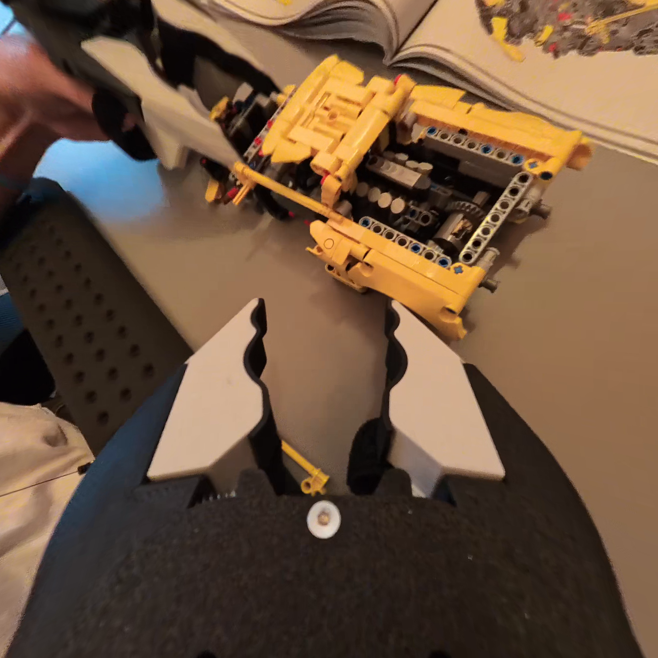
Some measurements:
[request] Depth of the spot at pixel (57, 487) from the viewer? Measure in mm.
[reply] 191 mm
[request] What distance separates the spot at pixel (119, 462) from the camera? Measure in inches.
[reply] 2.5 in
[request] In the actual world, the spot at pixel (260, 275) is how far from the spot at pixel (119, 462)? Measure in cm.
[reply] 17.1 cm
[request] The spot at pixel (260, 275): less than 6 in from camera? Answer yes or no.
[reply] No
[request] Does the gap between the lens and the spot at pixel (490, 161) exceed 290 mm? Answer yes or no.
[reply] No
